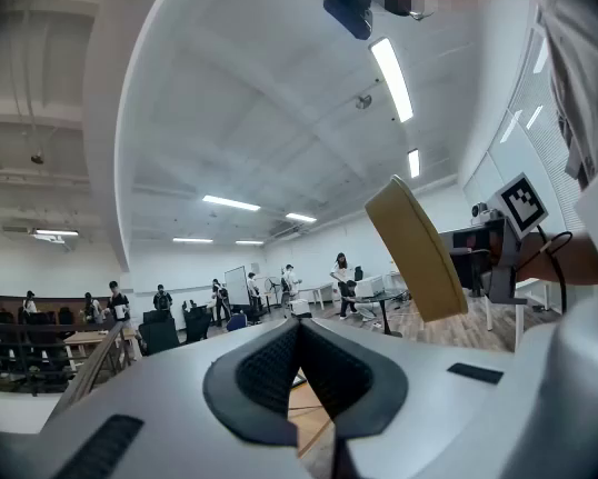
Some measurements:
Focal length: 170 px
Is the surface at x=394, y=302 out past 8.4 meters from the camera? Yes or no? No.
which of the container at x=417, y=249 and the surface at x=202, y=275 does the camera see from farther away The surface at x=202, y=275.
